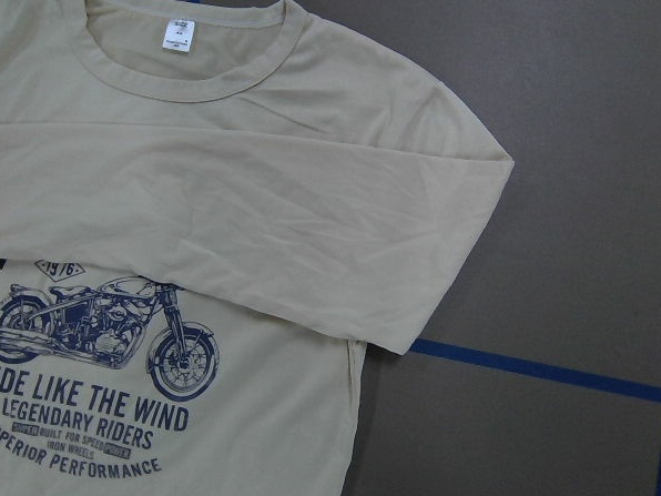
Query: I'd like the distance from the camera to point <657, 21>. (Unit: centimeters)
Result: 38 cm
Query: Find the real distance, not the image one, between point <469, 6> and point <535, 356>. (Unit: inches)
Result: 10 in
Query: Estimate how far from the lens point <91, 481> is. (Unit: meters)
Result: 0.36 m
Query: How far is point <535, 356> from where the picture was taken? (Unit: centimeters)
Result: 36 cm
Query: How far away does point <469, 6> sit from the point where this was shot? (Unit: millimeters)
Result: 392 mm
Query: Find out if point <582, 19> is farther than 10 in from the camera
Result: yes
